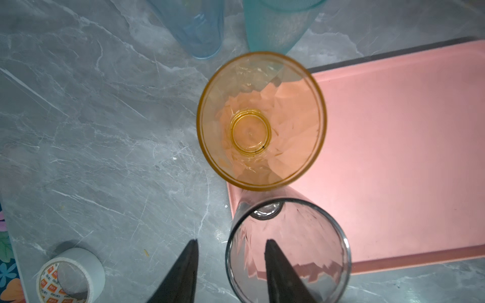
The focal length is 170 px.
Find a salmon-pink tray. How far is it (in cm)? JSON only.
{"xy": [394, 177], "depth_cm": 24.0}
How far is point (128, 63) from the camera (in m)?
0.254
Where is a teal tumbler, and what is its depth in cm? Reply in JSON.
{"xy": [293, 14], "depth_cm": 13.0}
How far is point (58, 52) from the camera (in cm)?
25.9
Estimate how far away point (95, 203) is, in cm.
27.1
